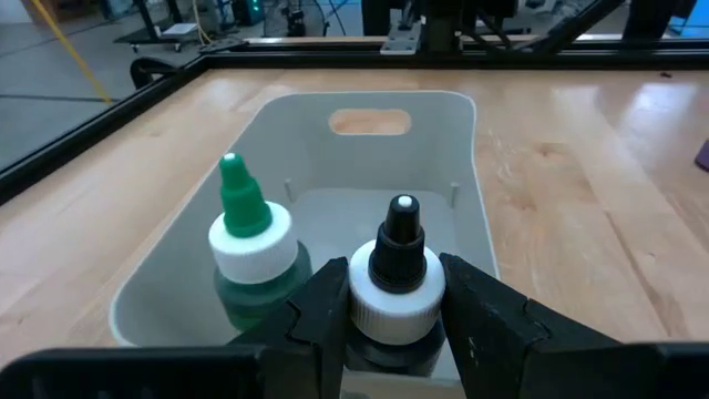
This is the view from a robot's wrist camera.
### camera to the surface at (256, 283) longer than camera to the dark food coloring bottle located at (397, 289)? (yes/no)
yes

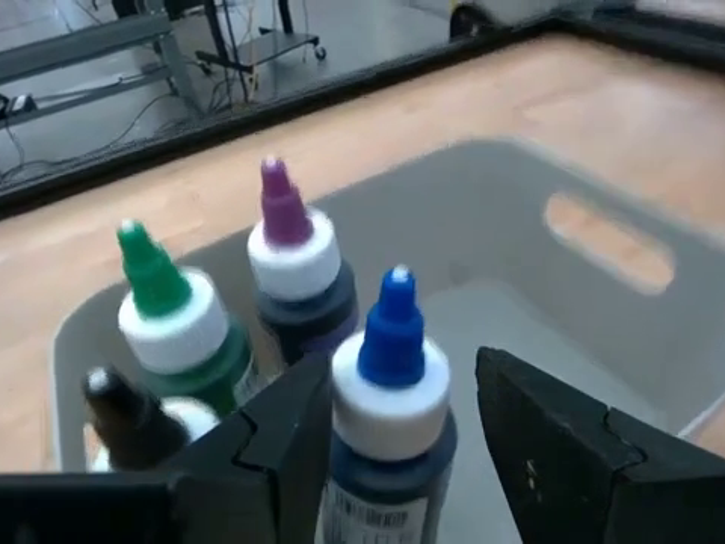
### camera to the surface at (559, 443) longer than camera to the surface at (133, 67)? (yes/no)
no

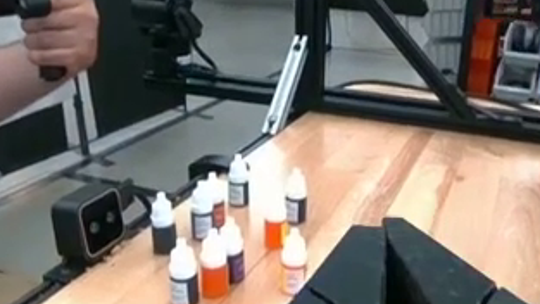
### camera to the surface at (464, 83) longer than camera to the table located at (463, 192)? (yes/no)
yes

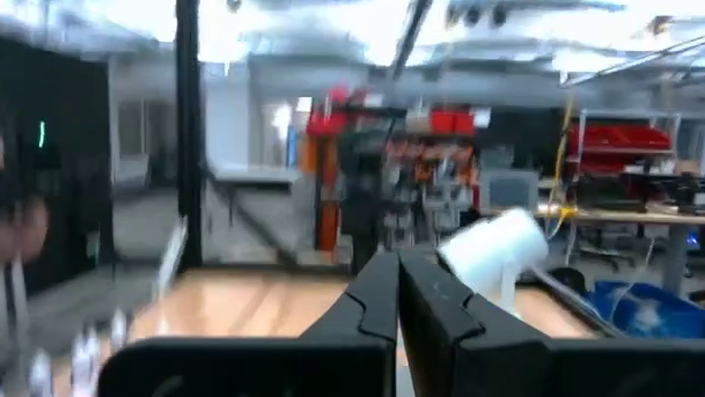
### camera to the surface at (88, 348) longer than camera to the surface at (515, 262)? (yes/no)
no

